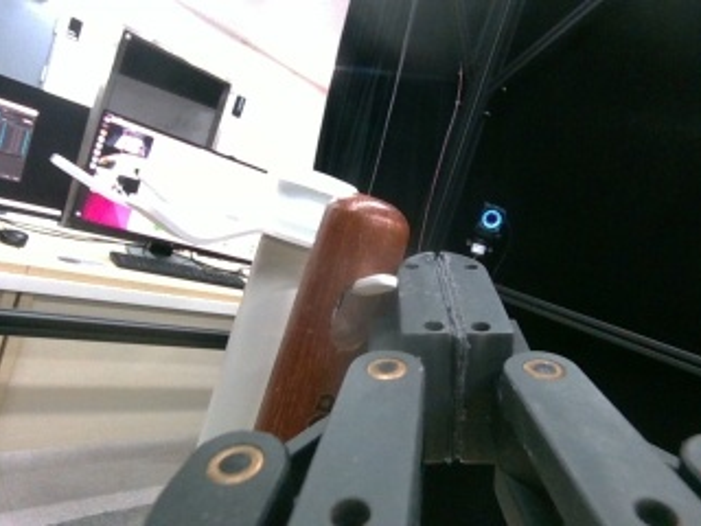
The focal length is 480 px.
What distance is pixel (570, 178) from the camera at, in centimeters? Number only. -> 117.8
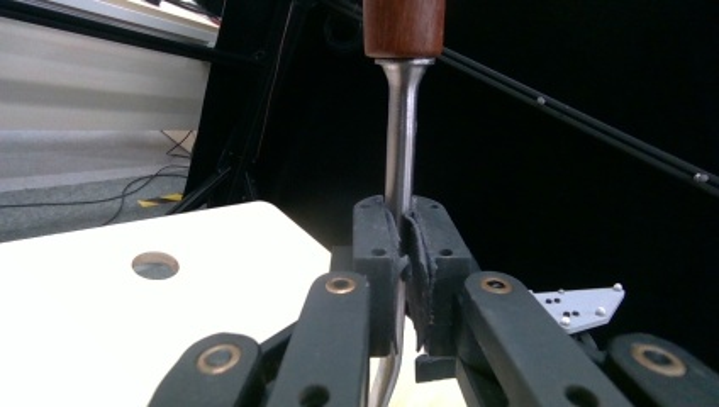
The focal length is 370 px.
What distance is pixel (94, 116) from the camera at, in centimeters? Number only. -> 131.5
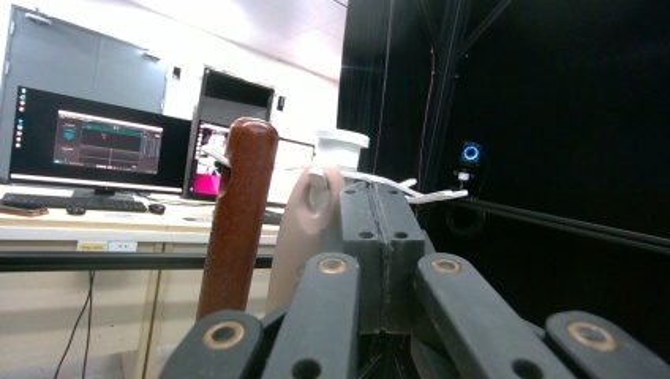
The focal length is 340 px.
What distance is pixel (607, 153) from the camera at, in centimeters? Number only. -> 96.2
